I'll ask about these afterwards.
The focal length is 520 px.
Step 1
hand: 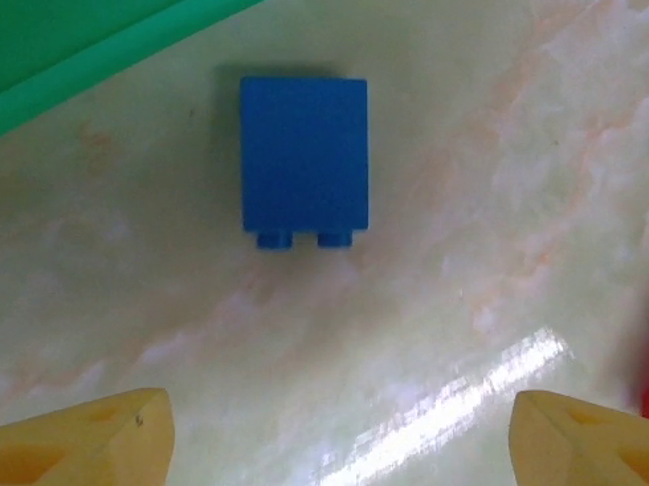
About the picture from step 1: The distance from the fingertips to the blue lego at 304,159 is 5.8 cm.
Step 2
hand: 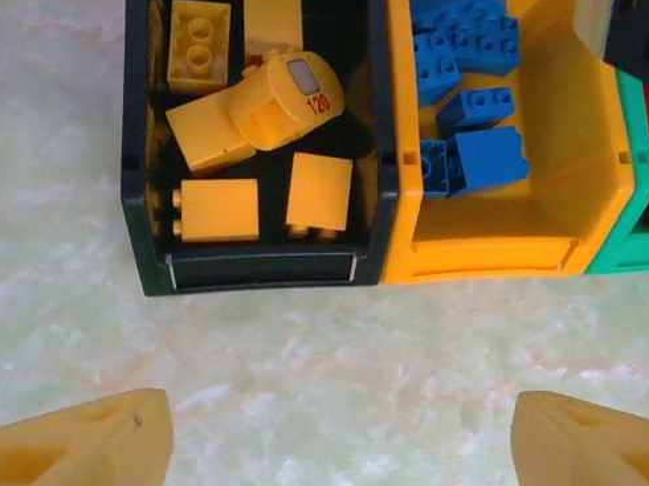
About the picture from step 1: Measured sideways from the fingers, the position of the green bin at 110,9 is 4.7 cm left.
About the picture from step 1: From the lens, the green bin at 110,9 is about 10.3 cm away.
